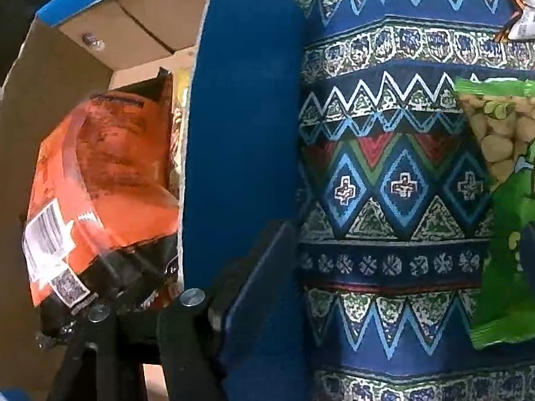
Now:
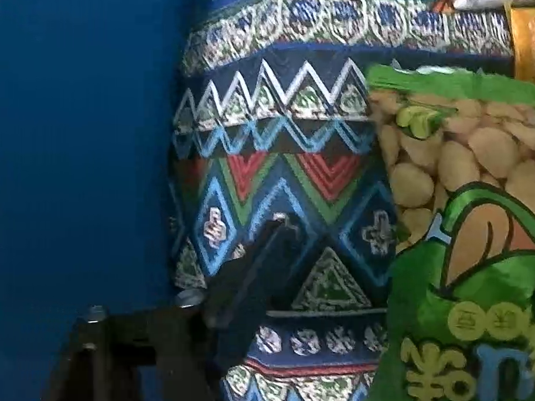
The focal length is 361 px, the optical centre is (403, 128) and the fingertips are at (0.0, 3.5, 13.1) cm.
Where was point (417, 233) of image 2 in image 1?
[504, 175]
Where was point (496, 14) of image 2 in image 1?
out of view
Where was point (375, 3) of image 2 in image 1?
[456, 35]
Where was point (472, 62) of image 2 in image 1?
[522, 75]
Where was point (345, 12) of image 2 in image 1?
[437, 40]
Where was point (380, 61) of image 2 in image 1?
[462, 74]
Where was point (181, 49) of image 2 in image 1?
[300, 62]
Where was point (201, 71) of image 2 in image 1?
[322, 79]
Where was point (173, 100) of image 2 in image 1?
[297, 101]
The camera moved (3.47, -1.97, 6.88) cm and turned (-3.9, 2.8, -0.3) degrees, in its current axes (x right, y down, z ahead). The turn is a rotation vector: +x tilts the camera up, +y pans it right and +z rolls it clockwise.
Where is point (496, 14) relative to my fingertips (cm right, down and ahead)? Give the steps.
Match in image 1: out of view, so can't triangulate
Estimated depth ~ 15.1 cm
Right of the camera ~ 4.1 cm
Down from the camera ~ -5.1 cm
From the fingertips = (right, down, depth) - fingertips = (4.1, -5.1, 15.1) - (0.0, 3.5, 13.1) = (4.1, -8.6, 2.0) cm
If I closed now, would that point be between the fingertips? no
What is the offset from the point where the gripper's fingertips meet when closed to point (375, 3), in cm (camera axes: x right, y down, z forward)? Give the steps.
Match in image 1: (456, 35)
Lens distortion: small
With the camera's turn undone = (456, 35) rotated by (3.9, -2.8, 0.3) degrees = (440, 9)
Parallax in x = 440 - 375 = 65 px
Pixels from centre = 440 - 403 = 37 px
Depth = (focal length * move right - pixels from centre * move ahead) / parallax = (361 * 3.47 - 37 * 6.88) / 65 = (1252.67 - 254.56) / 65 = 998.11 / 65 = 15.4 cm
Right of the camera ~ -1.2 cm
Down from the camera ~ -5.5 cm
From the fingertips = (right, down, depth) - fingertips = (-1.2, -5.5, 15.4) - (0.0, 3.5, 13.1) = (-1.2, -9.0, 2.3) cm
If I closed now, would that point be between the fingertips? no
